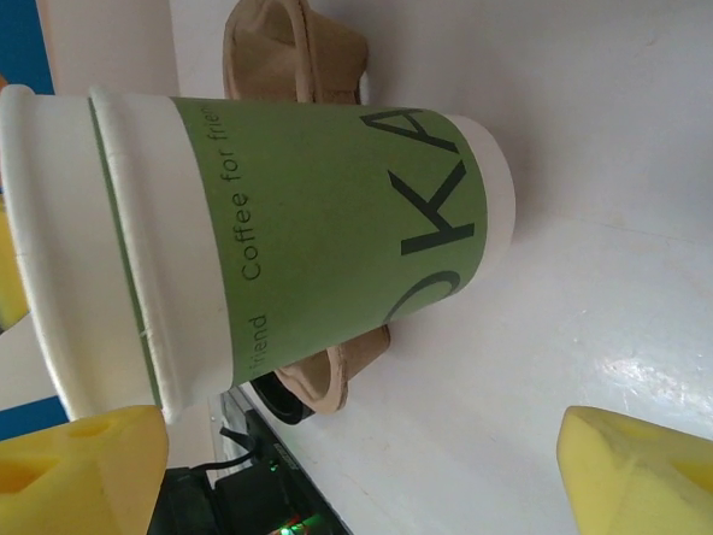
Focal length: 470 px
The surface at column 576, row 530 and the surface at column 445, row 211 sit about 14.0 cm from each other.
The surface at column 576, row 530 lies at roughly 17.9 cm from the camera.
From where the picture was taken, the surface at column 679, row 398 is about 13.8 cm away.
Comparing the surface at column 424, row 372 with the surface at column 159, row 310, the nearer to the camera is the surface at column 159, row 310.
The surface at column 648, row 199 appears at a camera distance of 13.4 cm.
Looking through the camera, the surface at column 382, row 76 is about 22.6 cm away.
